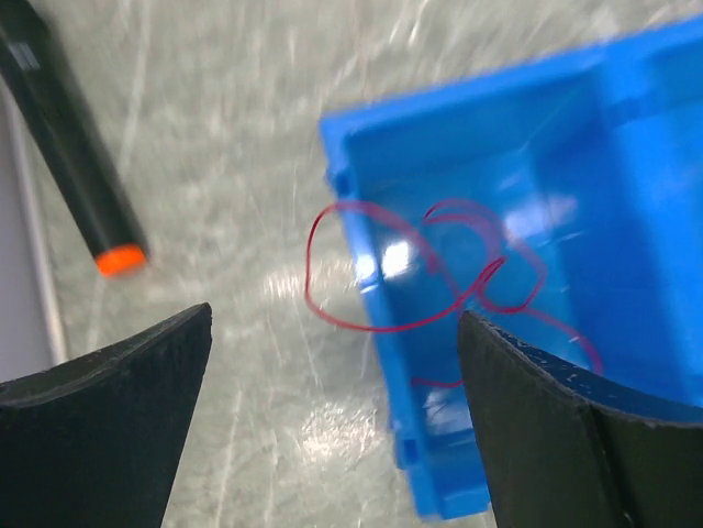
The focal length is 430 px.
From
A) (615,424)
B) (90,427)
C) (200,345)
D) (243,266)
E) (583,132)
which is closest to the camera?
(615,424)

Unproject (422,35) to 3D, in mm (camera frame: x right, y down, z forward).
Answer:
(56, -178, 329)

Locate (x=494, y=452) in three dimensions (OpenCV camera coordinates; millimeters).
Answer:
(37, 47, 109)

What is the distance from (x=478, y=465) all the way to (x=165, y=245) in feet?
0.915

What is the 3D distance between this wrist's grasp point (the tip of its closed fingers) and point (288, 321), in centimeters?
18.5

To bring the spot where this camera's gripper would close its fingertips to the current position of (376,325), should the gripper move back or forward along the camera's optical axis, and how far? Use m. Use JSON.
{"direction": "forward", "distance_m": 0.063}

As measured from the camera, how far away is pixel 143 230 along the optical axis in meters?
0.340

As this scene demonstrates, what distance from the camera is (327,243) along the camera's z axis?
328 millimetres

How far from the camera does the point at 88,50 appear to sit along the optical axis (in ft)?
1.147

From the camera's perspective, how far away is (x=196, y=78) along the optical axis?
342 millimetres

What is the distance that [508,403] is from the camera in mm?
100

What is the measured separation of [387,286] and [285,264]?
0.261ft

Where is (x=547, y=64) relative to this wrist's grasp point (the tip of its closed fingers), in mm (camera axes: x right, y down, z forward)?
(104, -118, 61)

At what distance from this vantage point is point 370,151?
249 mm

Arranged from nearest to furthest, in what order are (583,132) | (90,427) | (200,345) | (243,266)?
(90,427)
(200,345)
(583,132)
(243,266)

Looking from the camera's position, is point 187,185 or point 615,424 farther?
point 187,185

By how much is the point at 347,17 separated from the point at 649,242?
0.268 m

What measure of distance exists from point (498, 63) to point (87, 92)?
1.078ft

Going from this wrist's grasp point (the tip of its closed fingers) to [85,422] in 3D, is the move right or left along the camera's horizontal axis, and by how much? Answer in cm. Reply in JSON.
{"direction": "left", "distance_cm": 4.3}

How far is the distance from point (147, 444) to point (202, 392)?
24.2 cm

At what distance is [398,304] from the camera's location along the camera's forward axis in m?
0.319

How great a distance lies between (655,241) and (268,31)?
12.01 inches

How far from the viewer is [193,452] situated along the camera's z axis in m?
0.330

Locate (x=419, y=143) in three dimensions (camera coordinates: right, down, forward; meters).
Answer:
(0.041, -0.073, 0.256)

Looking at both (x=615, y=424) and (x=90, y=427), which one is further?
(x=90, y=427)

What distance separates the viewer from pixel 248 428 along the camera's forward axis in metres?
0.327

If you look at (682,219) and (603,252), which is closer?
(682,219)
